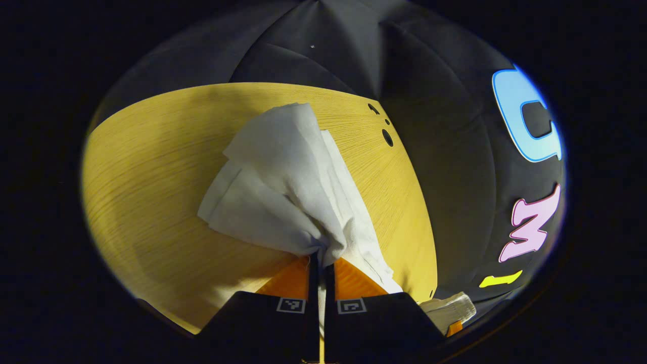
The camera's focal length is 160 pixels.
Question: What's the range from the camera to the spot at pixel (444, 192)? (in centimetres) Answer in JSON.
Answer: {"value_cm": 42}

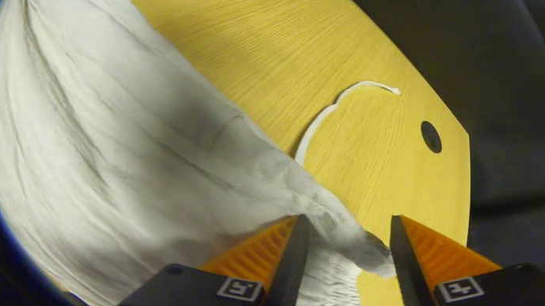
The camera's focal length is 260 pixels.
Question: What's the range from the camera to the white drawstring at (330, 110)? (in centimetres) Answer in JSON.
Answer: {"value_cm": 22}

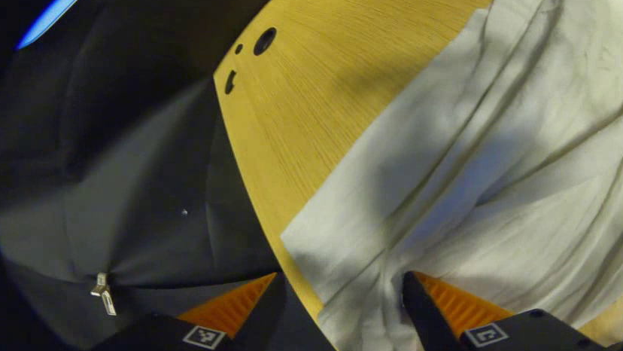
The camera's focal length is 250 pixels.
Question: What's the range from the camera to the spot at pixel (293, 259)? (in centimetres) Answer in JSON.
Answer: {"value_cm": 20}

